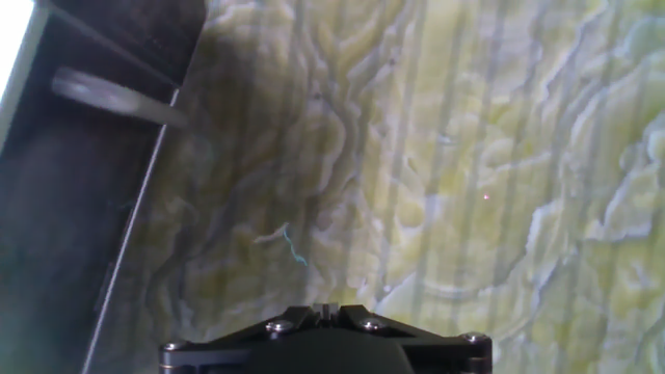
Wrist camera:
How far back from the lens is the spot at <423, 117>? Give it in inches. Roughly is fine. Roughly 18 in.
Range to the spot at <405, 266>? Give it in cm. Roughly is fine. The spot at <405, 266> sits about 47 cm away.
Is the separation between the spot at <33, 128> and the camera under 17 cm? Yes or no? no
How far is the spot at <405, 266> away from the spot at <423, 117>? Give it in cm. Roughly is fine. About 15 cm.
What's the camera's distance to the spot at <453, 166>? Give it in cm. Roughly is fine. The spot at <453, 166> sits about 47 cm away.
